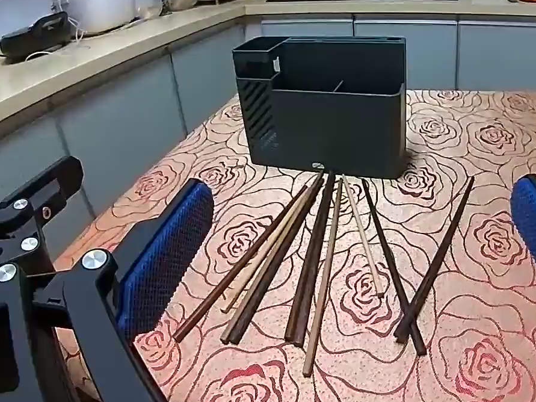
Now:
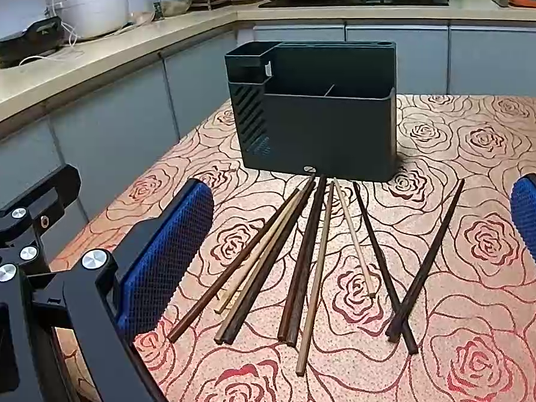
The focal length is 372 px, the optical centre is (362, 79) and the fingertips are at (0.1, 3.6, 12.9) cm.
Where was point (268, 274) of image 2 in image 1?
[275, 272]
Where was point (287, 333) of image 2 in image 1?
[294, 333]
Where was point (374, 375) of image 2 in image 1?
[381, 377]
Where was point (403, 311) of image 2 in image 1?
[411, 311]
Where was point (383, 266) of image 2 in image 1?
[392, 265]
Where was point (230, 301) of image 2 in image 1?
[237, 300]
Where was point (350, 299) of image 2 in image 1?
[358, 299]
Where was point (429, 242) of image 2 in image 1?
[439, 240]
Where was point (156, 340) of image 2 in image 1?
[162, 340]
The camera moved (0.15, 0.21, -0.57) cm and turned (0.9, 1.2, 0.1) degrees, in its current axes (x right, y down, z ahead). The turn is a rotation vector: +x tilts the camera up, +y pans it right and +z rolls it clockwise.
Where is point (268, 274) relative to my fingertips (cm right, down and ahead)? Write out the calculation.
Match in image 1: (275, 272)
Lens distortion: too large to triangulate
Estimated depth: about 30.4 cm
Right of the camera: about -8.8 cm
Down from the camera: about 18.1 cm
Offset = (right, down, depth) - fingertips = (-8.8, 18.1, 30.4) - (0.1, 3.6, 12.9) = (-8.9, 14.5, 17.5) cm
Would the fingertips close on that exact spot? no
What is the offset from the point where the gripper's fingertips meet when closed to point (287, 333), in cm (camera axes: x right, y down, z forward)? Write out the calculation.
Match in image 1: (294, 333)
Lens distortion: large, but it has little effect on this depth
Without the rotation = (294, 333) rotated by (-0.9, -1.2, -0.1) degrees = (286, 343)
Disparity in y = 343 - 333 = 10 px
Pixels from centre = 343 - 79 = 264 px
Depth = (focal length * move down - pixels from centre * move ahead) / disparity = (372 * 0.21 - 264 * (-0.57)) / 10 = (78.12 - (-150.48)) / 10 = 228.6 / 10 = 22.9 cm
Right of the camera: about -5.6 cm
Down from the camera: about 19.2 cm
Offset = (right, down, depth) - fingertips = (-5.6, 19.2, 22.9) - (0.1, 3.6, 12.9) = (-5.7, 15.6, 10.0) cm
Would the fingertips close on that exact spot? no
